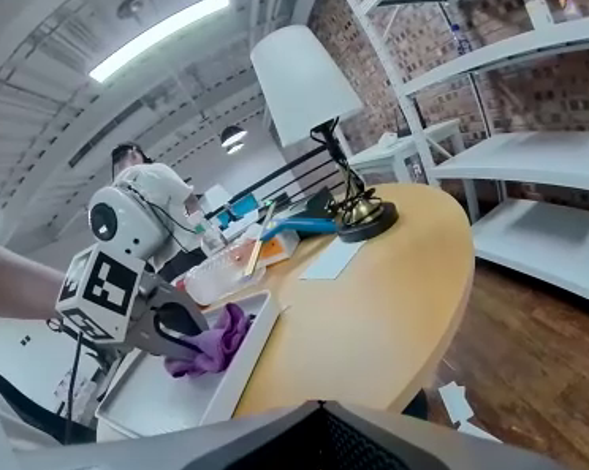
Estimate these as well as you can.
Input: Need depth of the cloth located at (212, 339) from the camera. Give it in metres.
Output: around 0.274 m
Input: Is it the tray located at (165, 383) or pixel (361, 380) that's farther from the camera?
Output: the tray located at (165, 383)
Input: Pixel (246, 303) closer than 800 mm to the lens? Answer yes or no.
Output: yes
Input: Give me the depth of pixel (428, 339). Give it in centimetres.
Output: around 17.3 cm
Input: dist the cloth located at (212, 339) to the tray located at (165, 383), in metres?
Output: around 0.173 m
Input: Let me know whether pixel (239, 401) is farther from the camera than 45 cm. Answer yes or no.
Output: no
